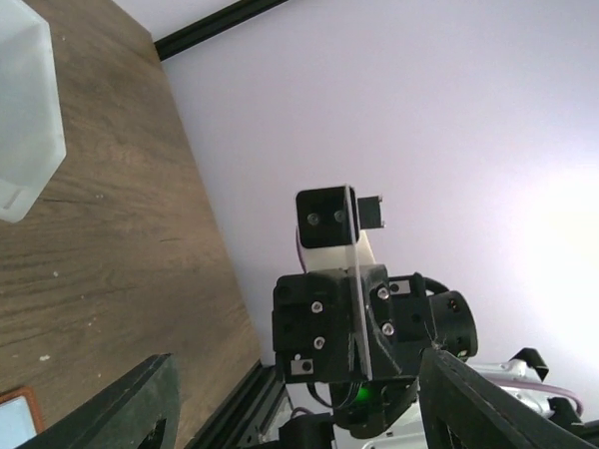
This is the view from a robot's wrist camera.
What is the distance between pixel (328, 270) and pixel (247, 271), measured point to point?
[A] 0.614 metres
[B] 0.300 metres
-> A
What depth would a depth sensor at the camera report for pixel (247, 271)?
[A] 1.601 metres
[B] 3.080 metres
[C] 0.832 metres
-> C
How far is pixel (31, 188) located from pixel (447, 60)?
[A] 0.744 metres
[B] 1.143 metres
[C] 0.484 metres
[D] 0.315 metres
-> A
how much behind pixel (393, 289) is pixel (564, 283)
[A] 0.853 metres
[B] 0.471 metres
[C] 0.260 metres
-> B
